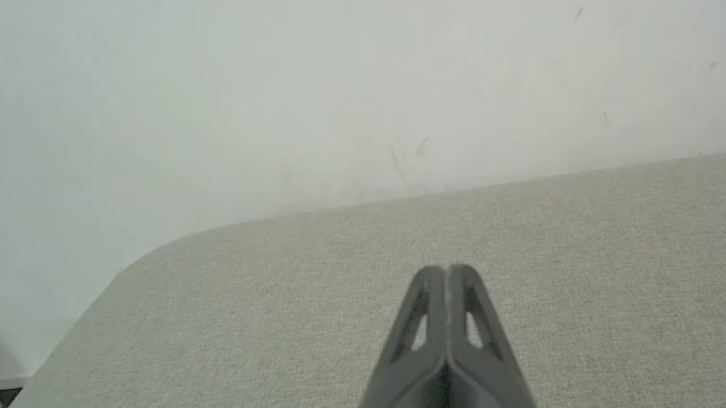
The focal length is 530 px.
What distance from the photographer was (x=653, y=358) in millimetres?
268

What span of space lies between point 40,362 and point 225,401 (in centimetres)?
81.2

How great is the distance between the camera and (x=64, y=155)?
2.471 feet

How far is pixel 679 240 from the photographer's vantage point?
34.3 cm

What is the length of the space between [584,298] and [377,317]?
14.0 centimetres

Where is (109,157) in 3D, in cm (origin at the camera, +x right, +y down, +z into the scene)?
(-32.1, -5.9, 74.5)

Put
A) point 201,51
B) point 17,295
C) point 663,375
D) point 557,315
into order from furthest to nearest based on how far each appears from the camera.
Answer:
point 17,295 → point 201,51 → point 557,315 → point 663,375

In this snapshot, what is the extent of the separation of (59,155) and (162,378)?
0.474 m

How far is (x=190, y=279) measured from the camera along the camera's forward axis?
51.1 cm

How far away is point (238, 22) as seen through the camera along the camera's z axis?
0.620 metres

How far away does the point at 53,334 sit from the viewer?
953mm

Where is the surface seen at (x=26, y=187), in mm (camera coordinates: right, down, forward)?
(-446, -22, 790)

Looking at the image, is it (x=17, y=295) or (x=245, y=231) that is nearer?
(x=245, y=231)

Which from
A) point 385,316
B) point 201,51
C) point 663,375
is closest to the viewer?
point 663,375

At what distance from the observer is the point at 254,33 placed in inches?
24.56

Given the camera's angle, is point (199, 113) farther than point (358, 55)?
Yes

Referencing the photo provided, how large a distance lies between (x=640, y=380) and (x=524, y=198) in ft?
0.735

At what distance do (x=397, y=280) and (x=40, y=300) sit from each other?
2.426 feet

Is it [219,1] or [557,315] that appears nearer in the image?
[557,315]

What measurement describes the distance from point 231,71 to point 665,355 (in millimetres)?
554

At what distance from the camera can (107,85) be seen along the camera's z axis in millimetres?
689

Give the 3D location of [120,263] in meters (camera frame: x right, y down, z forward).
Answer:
(-0.351, 0.088, 0.848)

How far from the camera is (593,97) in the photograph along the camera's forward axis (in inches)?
23.43
